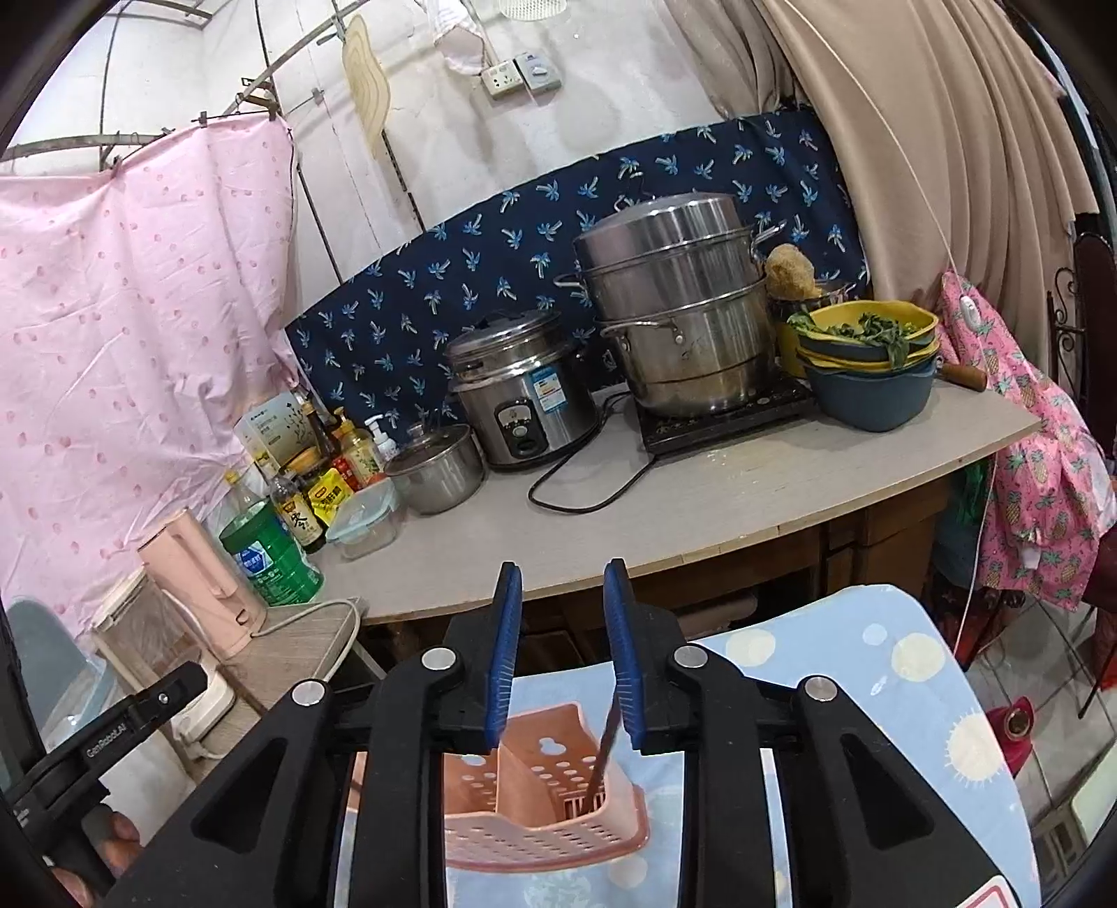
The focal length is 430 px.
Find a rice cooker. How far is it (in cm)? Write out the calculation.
Position in the image: (517, 383)
Edges: (467, 416), (578, 358)
Size in pixels = √((578 - 467)² + (416 - 358)²) = 125 px
Physical size ≈ 22.8 cm
Depth = focal length · physical size / size in pixels = 430 · 22.8 / 125 = 78.4 cm
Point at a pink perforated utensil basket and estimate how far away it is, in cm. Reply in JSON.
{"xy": [514, 802], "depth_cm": 20.5}
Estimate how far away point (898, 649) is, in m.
0.27
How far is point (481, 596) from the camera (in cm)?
52.7
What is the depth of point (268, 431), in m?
0.90
